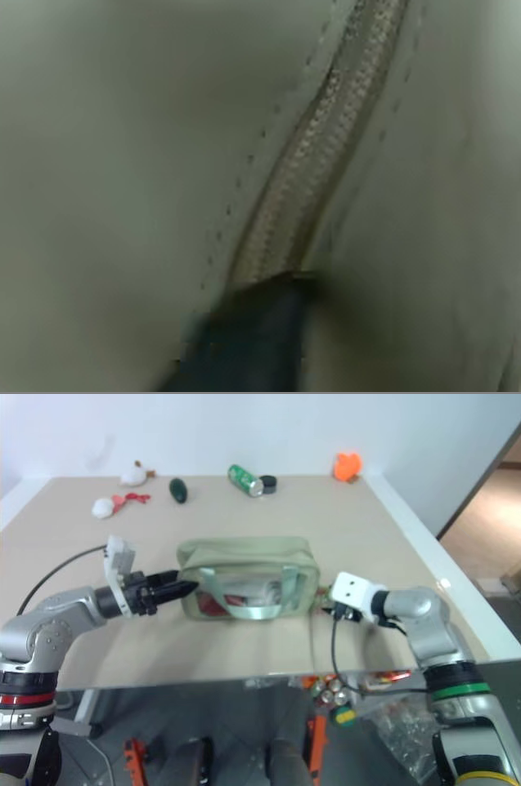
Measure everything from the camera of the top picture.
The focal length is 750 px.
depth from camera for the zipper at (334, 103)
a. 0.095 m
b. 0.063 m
a. 0.095 m
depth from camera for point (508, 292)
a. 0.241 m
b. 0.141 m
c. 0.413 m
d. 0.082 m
d. 0.082 m
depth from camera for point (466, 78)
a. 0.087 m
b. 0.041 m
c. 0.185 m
a. 0.087 m
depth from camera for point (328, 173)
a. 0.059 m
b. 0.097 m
b. 0.097 m
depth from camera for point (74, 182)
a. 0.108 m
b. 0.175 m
a. 0.108 m
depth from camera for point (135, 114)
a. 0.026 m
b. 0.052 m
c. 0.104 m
c. 0.104 m
